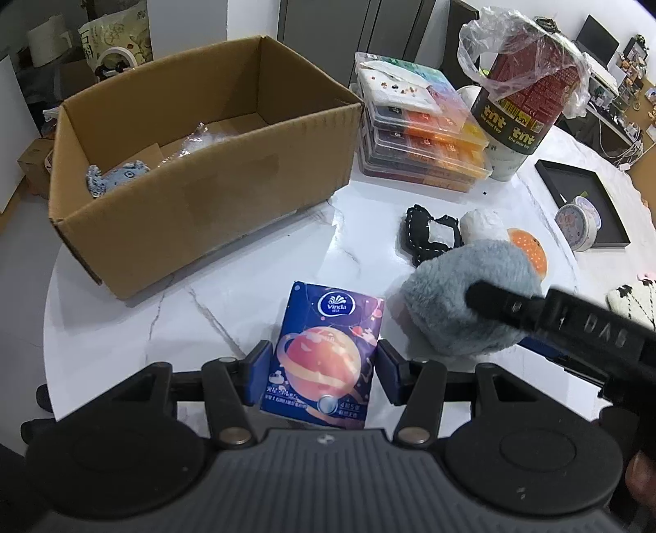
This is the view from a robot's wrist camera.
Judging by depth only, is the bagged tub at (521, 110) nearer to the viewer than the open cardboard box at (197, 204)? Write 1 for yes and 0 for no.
0

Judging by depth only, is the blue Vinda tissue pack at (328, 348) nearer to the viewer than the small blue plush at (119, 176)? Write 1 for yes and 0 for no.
1

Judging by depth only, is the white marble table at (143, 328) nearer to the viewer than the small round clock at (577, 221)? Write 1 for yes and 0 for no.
1

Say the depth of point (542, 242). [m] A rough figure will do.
0.29 m.

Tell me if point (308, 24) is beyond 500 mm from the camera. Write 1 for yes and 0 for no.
1

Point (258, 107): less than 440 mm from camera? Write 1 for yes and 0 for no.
1

